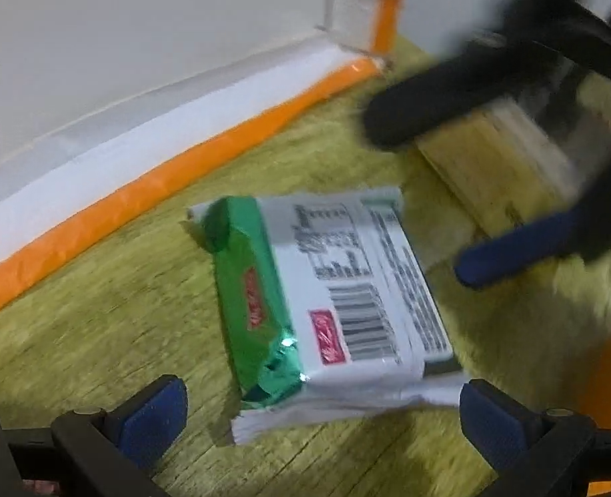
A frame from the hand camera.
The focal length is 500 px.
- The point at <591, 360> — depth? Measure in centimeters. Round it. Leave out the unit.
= 23
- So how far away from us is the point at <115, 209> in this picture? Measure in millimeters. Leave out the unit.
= 205
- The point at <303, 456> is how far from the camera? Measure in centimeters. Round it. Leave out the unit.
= 17
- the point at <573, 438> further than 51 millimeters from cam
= Yes.
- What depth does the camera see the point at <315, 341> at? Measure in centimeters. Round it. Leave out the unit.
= 16
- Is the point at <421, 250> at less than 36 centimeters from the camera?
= Yes.
